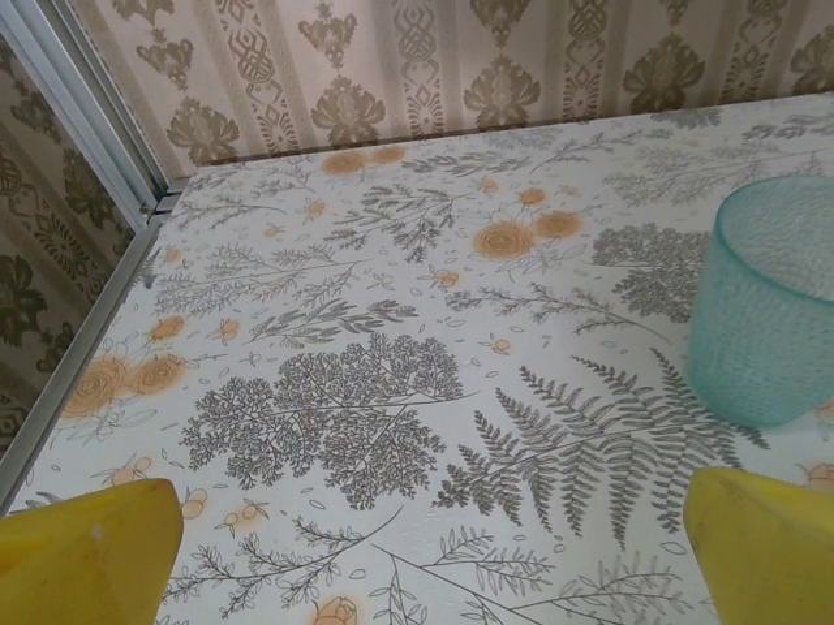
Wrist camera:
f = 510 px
- How far left or right of the fingertips is the teal cup @ [768, 306] (meters)? Format: JSON Positive means right.
- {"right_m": 0.122}
- Please estimate how far the teal cup @ [768, 306] lies ahead of the gripper tips along its pointing axis. In meters, please. Format: JSON
- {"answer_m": 0.094}
